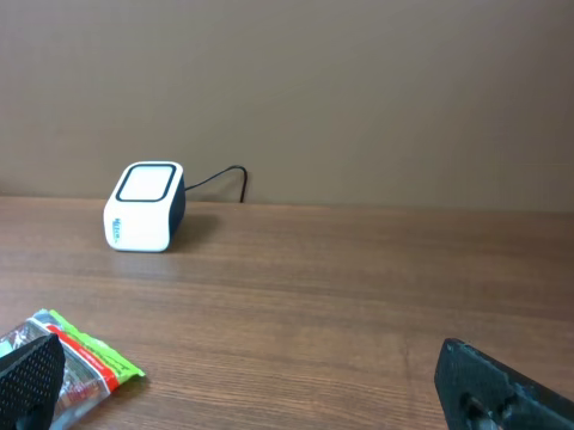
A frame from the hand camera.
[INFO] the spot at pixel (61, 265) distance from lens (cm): 46.7
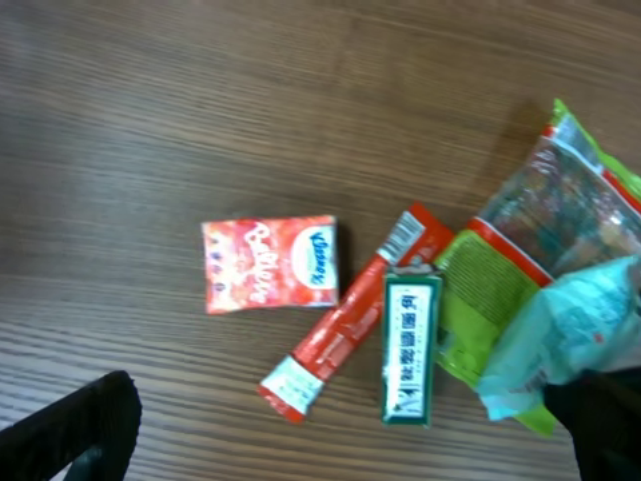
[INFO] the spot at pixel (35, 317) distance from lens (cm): 26.6
